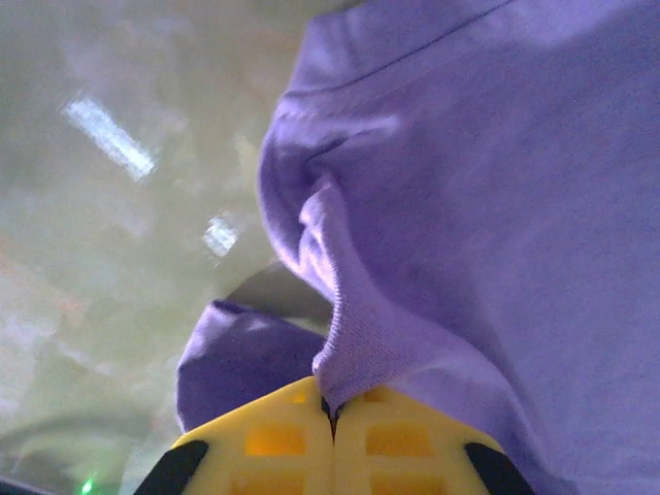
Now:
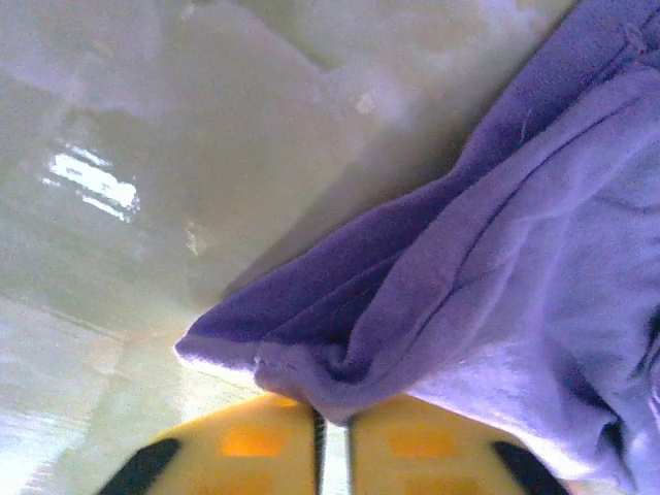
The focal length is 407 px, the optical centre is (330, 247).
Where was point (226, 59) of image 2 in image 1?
out of view
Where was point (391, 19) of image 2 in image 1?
out of view
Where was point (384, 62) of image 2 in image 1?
out of view
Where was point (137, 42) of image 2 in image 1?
out of view
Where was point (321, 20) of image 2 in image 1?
out of view
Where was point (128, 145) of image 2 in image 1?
out of view
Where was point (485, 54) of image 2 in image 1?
out of view
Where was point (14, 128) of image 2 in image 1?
out of view
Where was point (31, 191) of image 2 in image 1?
out of view
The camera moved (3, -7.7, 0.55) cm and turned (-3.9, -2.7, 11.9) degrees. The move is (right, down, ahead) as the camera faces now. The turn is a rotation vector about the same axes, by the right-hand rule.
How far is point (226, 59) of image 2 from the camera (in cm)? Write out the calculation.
Same point in image 1: out of view, so can't triangulate
Estimated depth ≈ 6.5 cm
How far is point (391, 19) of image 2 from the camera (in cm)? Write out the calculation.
Same point in image 1: out of view, so can't triangulate
Estimated depth ≈ 6.6 cm
